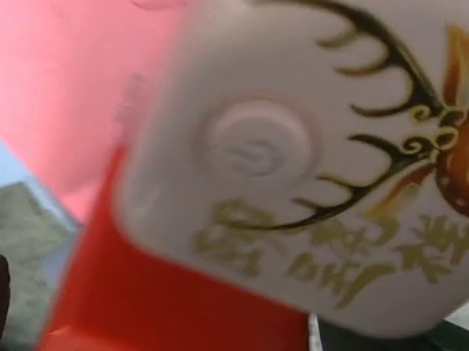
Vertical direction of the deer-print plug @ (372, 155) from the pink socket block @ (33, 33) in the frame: down
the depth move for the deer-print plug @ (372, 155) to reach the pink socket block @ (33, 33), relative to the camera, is farther
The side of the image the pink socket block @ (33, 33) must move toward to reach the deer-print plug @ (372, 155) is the right.
